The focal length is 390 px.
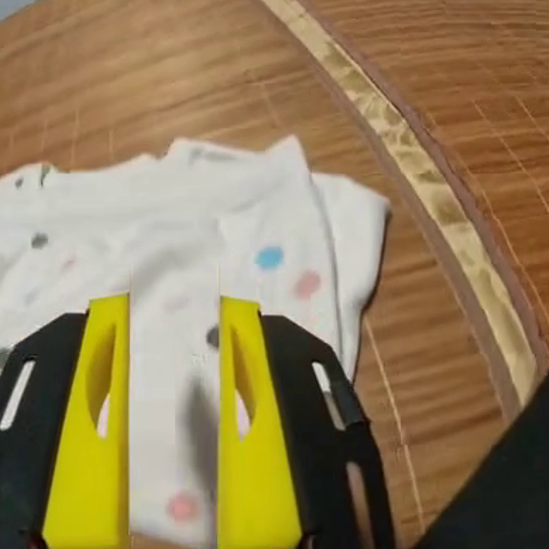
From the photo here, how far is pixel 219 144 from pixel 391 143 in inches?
7.06

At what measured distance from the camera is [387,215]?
34.8 centimetres

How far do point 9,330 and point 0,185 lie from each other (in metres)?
0.238

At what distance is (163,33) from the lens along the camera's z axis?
0.622 metres

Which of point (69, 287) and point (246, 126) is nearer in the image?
point (69, 287)

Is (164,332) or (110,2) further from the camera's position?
(110,2)

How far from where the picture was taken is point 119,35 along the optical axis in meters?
0.658

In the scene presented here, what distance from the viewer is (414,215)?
0.342 meters

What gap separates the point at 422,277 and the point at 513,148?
0.669 ft

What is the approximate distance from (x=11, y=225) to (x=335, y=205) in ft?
1.170

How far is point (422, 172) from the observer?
1.205 ft

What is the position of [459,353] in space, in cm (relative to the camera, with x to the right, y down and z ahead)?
(13.7, 5.3, 27.5)

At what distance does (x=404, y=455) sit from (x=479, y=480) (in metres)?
0.057

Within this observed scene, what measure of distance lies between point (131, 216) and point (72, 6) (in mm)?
938

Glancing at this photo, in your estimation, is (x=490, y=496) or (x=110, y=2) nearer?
(x=490, y=496)

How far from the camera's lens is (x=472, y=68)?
1.515 feet

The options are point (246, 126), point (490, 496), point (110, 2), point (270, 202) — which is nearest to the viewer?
point (490, 496)

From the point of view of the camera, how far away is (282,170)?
1.221 feet

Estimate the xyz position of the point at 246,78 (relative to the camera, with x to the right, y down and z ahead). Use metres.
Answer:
(-0.027, -0.256, 0.488)

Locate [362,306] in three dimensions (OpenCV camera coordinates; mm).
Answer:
(66, 23, 295)

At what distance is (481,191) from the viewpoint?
1.149ft

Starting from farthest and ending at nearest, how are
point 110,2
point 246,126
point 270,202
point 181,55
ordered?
point 110,2 → point 181,55 → point 246,126 → point 270,202

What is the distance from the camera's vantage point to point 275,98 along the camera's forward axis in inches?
17.90
